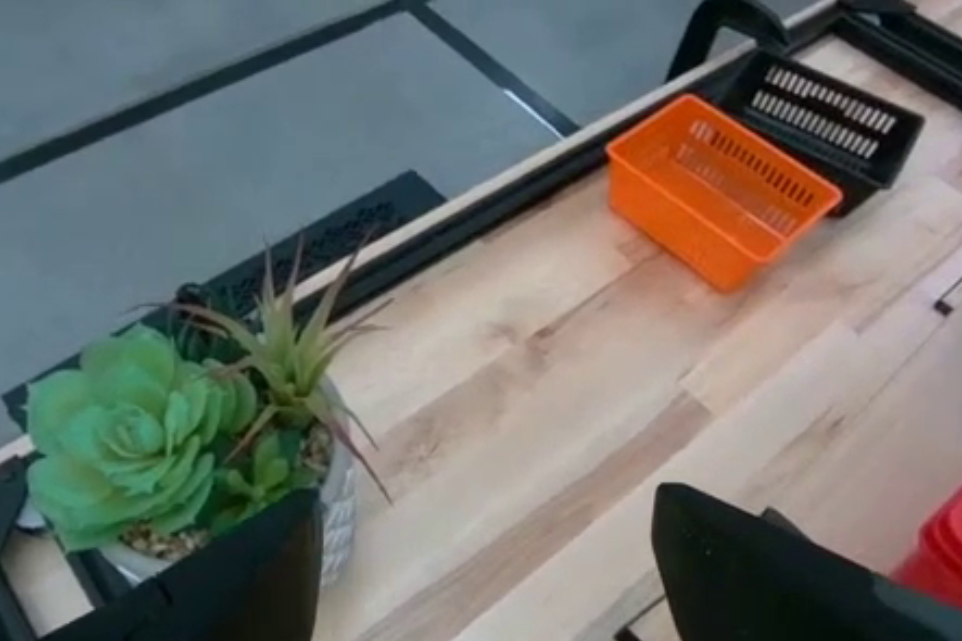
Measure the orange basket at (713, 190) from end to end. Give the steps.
Actual span ~ 15.5 cm
Endpoints: (633, 129), (786, 246)
Apparent span = sqrt((786 - 633)**2 + (246 - 129)**2) = 193 px
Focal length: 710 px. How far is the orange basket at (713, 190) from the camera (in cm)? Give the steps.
Depth = focal length * actual span / apparent span = 710 * 15.5 / 193 = 57.0 cm
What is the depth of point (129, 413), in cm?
30.1
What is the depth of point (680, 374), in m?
0.510
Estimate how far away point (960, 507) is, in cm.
23.5
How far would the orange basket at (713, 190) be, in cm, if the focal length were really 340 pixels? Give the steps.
Depth = focal length * actual span / apparent span = 340 * 15.5 / 193 = 27.3 cm
